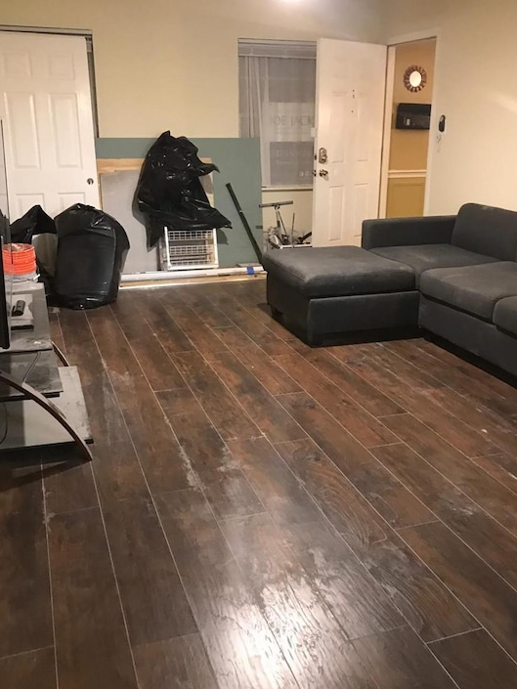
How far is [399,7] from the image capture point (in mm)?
5917

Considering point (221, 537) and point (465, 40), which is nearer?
point (221, 537)

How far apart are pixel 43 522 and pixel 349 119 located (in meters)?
4.77

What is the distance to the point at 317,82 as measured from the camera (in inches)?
224

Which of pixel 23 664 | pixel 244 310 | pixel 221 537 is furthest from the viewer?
pixel 244 310

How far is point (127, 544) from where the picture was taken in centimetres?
225

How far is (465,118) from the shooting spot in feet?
17.1

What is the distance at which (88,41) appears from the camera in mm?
5528

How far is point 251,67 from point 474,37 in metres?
2.07

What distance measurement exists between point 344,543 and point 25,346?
1398 mm

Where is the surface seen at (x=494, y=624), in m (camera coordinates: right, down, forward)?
(0.67, 0.79, 1.89)

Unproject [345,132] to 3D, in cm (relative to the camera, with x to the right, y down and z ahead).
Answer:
(79, -192, 601)

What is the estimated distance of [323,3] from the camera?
19.9 ft

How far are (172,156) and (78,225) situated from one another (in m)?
1.15

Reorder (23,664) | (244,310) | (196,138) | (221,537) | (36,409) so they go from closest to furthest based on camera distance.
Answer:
(23,664) → (221,537) → (36,409) → (244,310) → (196,138)

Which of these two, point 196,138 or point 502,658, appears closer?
point 502,658

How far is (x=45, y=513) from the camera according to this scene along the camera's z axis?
241 centimetres

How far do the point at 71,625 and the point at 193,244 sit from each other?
4455mm

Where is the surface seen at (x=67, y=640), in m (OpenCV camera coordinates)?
(-0.52, 0.80, 1.83)

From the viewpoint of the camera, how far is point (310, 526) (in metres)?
2.36

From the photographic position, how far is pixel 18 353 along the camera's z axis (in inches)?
100

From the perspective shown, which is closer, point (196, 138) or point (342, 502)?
point (342, 502)

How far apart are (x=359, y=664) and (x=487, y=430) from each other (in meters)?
1.59
